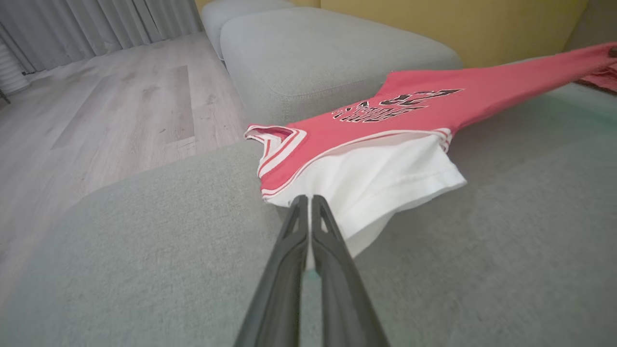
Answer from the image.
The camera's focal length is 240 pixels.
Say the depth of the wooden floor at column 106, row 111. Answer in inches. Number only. 54
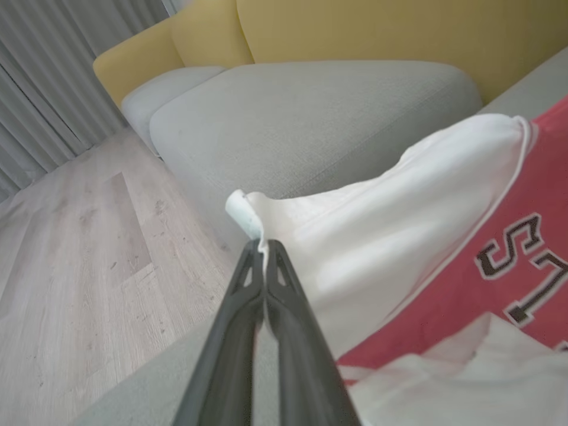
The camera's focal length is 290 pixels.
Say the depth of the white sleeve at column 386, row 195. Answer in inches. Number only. 5
